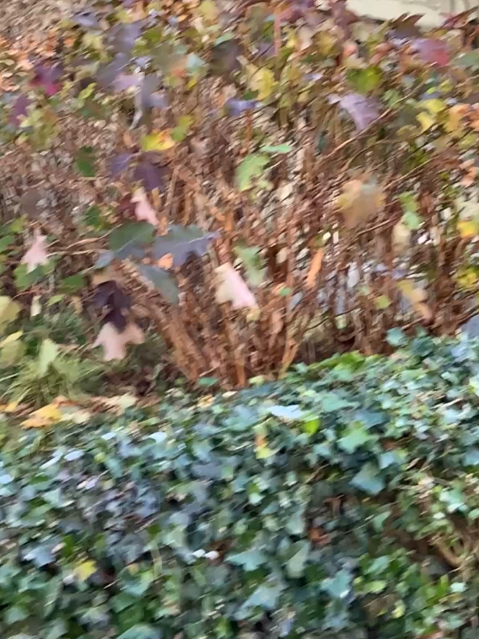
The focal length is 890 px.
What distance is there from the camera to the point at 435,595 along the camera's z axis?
2.11m

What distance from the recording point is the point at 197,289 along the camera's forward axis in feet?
10.7

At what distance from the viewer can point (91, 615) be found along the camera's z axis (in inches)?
70.4

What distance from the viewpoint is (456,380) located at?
253 cm

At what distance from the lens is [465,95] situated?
12.0ft

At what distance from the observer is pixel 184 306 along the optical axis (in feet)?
10.6

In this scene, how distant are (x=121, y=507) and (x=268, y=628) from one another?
399 millimetres

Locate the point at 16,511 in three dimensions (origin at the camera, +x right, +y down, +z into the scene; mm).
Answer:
(-452, 387, 1849)

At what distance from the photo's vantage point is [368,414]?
2.31 m

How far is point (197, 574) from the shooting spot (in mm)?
1920

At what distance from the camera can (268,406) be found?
7.80 ft

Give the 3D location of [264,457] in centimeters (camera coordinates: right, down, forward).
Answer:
(6, 33, 217)

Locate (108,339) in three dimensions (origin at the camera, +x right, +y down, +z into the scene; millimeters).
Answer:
(-413, 62, 2830)
